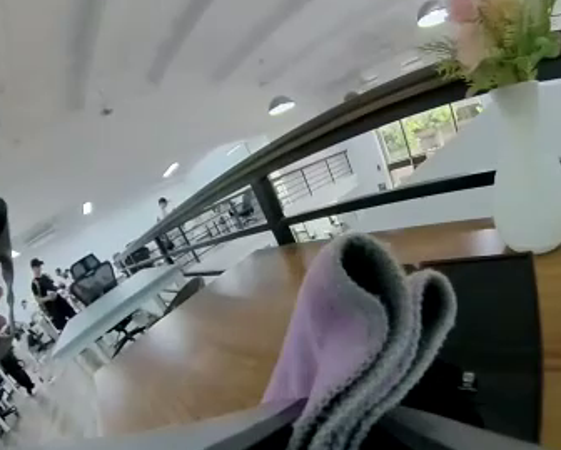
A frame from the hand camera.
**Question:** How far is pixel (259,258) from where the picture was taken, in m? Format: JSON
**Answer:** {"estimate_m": 0.754}

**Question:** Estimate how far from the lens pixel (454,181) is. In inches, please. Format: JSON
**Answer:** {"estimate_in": 18.5}

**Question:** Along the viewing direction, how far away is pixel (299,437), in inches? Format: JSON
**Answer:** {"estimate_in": 2.5}

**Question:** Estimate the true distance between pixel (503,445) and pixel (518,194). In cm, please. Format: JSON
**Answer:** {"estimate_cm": 31.5}

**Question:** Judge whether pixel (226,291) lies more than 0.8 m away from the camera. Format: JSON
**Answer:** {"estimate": false}

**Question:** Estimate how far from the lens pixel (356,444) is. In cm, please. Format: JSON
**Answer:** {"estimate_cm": 5.9}

